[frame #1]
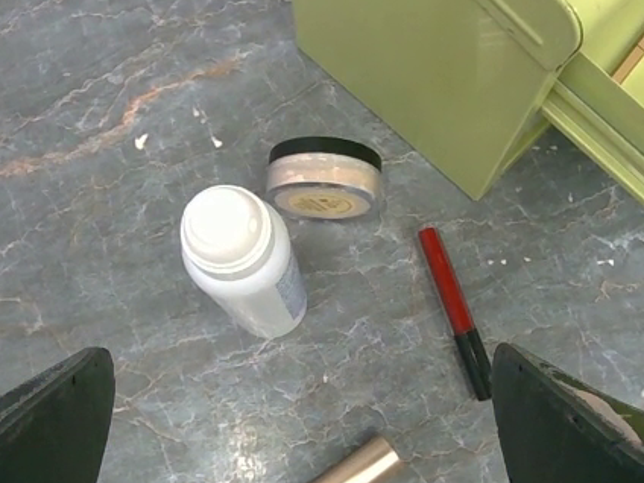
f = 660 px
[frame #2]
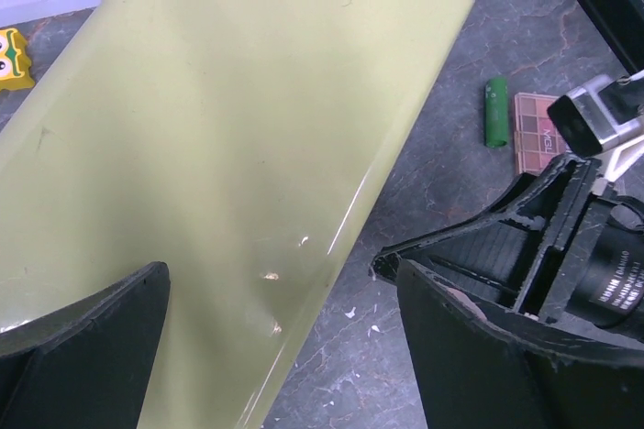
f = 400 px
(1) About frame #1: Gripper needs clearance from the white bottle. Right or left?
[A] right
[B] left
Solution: [A] right
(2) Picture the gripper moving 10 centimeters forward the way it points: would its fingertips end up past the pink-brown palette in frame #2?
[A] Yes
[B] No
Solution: [B] No
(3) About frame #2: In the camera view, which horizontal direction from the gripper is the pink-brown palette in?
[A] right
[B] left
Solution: [A] right
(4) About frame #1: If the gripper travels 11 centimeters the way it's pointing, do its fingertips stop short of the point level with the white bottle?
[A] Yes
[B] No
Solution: [B] No
